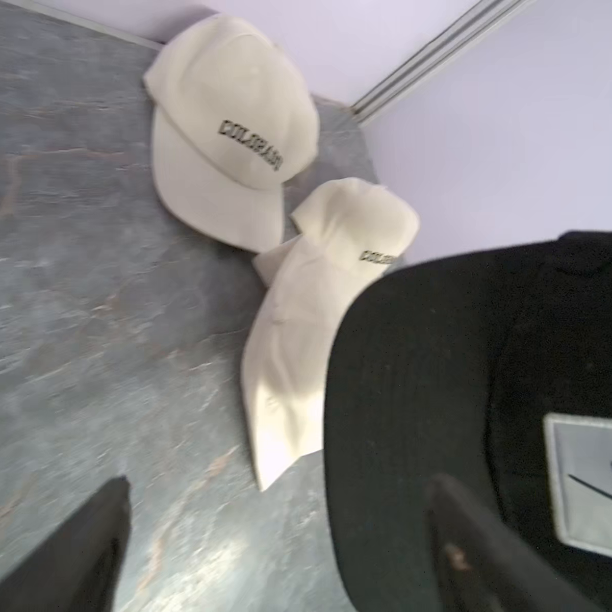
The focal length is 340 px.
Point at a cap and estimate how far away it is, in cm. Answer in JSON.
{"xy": [234, 138], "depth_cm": 36.1}
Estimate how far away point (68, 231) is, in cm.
27.5
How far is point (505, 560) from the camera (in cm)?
6.6
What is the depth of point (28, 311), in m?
0.24
